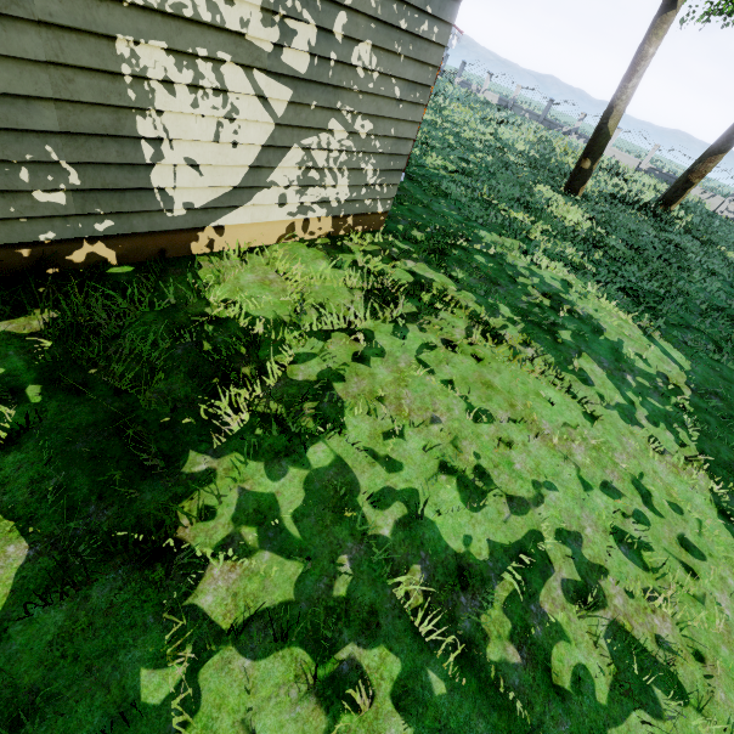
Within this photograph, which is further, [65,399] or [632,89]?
[632,89]

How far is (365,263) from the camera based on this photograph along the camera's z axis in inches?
250

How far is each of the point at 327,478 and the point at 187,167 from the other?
146 inches

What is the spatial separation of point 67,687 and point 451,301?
577 cm

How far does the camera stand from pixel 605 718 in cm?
264

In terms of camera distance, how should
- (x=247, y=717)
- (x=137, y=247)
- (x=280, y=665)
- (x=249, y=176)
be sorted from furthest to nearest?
(x=249, y=176) > (x=137, y=247) > (x=280, y=665) > (x=247, y=717)

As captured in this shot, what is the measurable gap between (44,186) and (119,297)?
43.7 inches

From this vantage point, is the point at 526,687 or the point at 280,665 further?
the point at 526,687

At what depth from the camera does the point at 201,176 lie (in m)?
4.48

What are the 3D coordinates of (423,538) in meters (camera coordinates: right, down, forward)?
(0.46, 1.41, 3.18)

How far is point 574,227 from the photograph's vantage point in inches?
455

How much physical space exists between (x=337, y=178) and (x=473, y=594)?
5614 mm

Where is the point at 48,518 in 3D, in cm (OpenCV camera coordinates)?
(-206, 98, 251)

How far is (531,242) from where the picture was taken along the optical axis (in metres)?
9.87

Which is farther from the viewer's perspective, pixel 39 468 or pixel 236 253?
pixel 236 253

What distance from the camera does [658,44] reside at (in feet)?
43.2

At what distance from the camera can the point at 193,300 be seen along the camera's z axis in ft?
14.4

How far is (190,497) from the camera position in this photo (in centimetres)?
287

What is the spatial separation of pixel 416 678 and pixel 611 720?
4.67ft

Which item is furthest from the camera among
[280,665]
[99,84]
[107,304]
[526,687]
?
[107,304]

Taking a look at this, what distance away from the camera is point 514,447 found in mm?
4280

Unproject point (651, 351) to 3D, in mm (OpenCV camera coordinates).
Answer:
(5309, -280, 7235)

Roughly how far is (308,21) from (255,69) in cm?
78
